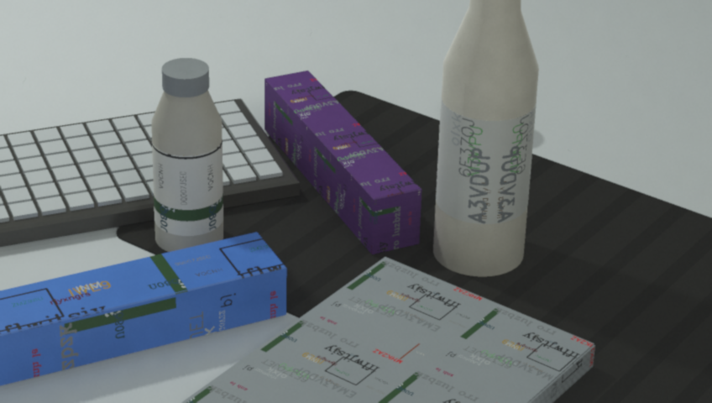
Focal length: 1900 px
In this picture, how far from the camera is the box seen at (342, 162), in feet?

4.2 feet

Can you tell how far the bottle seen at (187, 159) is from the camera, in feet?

4.0 feet

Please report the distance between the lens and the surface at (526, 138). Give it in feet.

3.9 feet

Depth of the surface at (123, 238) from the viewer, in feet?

4.2 feet

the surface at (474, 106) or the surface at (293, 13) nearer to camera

the surface at (474, 106)

